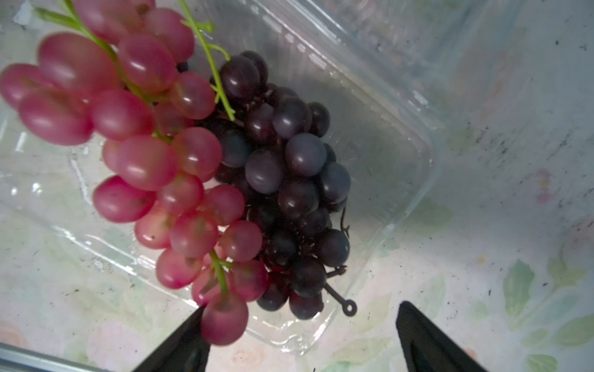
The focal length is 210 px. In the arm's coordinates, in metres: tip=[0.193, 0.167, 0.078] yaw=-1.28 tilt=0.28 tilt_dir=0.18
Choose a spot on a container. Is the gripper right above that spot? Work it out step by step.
Container: pixel (345, 76)
Where the gripper would land: (299, 297)
Gap right in the image ≈ 0.033 m
Gap up in the image ≈ 0.112 m
Image right, in the arm's axes = (cos(yaw), sin(yaw)) = (cos(-1.28), sin(-1.28)) = (0.287, -0.958)
Image up, in the arm's axes = (-sin(yaw), cos(yaw)) = (0.958, 0.287)
Move = gap right × image right + gap up × image up = 0.033 × (0.287, -0.958) + 0.112 × (0.958, 0.287) = (0.117, 0.001) m
Target = tip + move = (0.193, 0.167) + (0.117, 0.001) = (0.310, 0.168) m
Distance to move = √(0.117² + 0.001²) = 0.117 m
Lined up (within 0.02 m)? 0.117 ≥ 0.02, so no
